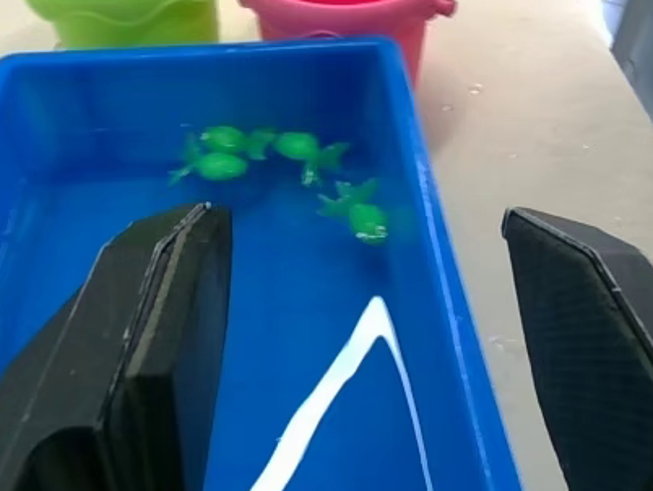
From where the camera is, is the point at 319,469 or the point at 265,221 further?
the point at 265,221

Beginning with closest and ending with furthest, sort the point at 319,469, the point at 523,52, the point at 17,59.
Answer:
1. the point at 319,469
2. the point at 17,59
3. the point at 523,52

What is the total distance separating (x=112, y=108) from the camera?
32.1 centimetres

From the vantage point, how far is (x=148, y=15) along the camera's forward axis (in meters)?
0.334

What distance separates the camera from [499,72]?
427 mm

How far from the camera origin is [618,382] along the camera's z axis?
6.6cm

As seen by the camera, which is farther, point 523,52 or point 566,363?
point 523,52

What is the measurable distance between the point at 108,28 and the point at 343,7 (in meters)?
0.129

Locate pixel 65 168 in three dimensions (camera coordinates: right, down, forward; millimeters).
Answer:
(-135, -40, 331)

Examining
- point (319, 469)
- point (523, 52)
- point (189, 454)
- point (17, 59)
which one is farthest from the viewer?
point (523, 52)

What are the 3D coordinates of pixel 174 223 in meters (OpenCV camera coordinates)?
(-0.019, -0.003, 0.079)

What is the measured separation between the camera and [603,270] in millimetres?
70

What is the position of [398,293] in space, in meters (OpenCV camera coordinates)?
(0.031, 0.020, 0.272)

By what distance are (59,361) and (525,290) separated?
2.42 inches

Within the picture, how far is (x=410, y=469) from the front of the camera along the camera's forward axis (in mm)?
234

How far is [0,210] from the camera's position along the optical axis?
0.285 metres

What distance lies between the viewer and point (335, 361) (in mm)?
264

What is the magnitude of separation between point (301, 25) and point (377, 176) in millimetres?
88

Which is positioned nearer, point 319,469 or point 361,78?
point 319,469

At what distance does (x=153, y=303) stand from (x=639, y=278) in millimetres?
52

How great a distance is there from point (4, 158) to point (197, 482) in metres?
0.265

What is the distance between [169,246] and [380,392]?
19.2 centimetres

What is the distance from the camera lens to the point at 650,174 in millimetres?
354
